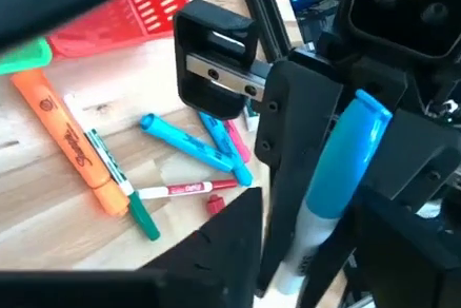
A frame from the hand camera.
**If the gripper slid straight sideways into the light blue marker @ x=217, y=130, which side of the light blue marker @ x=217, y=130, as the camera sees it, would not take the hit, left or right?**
left

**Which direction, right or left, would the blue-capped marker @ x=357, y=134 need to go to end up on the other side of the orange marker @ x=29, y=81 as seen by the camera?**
left

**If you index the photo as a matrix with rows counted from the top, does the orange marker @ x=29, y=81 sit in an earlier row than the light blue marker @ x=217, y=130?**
yes

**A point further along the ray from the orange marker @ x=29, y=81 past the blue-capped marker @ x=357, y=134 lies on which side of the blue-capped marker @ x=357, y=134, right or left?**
right

